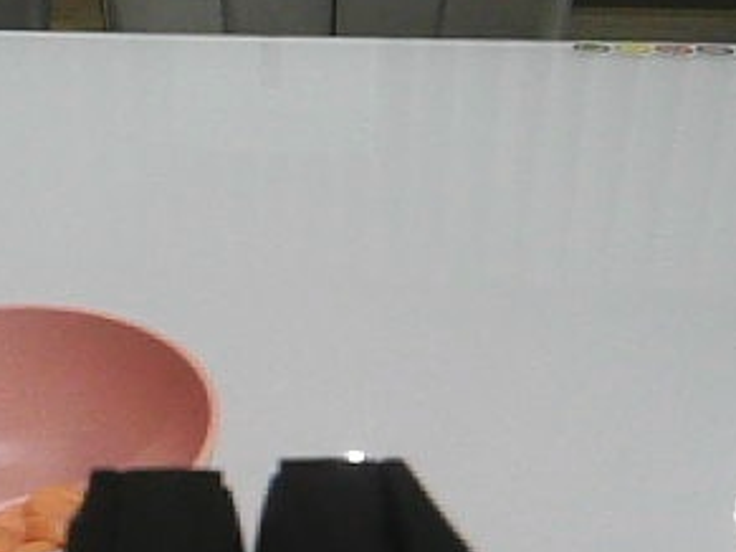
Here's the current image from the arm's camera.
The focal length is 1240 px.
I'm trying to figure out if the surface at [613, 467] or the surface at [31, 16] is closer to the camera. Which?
surface at [613, 467]
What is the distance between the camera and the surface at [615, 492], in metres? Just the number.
0.441
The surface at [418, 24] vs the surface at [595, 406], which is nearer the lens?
surface at [595, 406]
